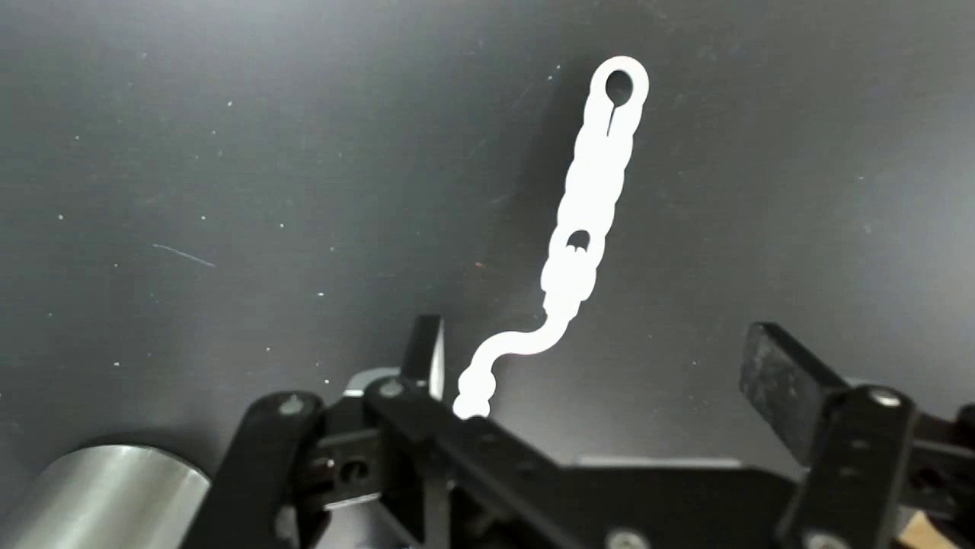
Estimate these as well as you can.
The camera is 238 millimetres above the table.
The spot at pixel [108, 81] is 0 millimetres above the table.
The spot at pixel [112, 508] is 41 millimetres above the table.
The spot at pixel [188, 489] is 17 millimetres above the table.
